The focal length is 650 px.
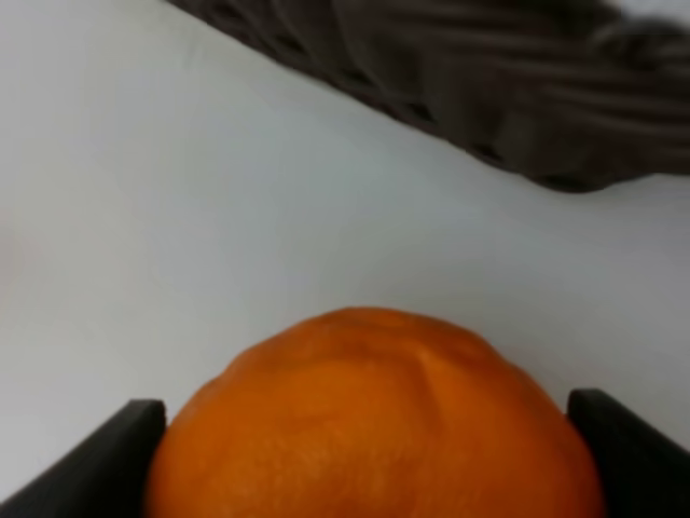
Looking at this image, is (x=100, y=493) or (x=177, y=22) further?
(x=177, y=22)

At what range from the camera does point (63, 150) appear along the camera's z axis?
0.686 ft

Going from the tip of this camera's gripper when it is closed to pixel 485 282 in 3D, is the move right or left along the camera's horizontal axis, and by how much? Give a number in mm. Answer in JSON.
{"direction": "right", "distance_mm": 37}

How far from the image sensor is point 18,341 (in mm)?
199

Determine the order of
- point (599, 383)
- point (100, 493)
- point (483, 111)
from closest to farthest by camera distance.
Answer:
point (100, 493)
point (483, 111)
point (599, 383)

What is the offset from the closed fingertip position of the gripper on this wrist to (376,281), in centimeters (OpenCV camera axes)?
(0.5, -2.5, 7.5)

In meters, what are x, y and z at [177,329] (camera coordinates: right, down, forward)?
(-0.050, 0.020, 0.197)

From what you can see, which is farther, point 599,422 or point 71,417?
point 71,417

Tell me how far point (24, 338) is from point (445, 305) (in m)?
0.127

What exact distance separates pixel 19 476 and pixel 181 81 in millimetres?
150

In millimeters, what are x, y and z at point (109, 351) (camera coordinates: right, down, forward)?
(-70, 26, 197)

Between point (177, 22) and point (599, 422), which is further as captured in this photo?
point (177, 22)

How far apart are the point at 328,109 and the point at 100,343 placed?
10.0 centimetres

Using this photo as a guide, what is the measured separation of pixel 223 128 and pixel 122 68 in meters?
0.040

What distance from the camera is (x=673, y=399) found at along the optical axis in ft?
0.603

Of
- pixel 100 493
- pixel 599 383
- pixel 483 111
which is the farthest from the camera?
pixel 599 383

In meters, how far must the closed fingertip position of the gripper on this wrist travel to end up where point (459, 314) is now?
0.079

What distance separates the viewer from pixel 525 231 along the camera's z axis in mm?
194

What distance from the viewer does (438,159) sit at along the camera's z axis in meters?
0.200

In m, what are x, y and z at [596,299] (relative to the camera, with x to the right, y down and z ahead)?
(0.073, 0.010, 0.190)

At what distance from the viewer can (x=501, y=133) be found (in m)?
0.140

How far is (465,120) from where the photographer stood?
0.143 meters

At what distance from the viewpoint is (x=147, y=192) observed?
20.5 centimetres

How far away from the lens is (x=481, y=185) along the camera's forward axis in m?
0.198

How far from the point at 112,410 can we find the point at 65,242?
0.107m

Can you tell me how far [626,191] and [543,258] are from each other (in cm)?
3.2
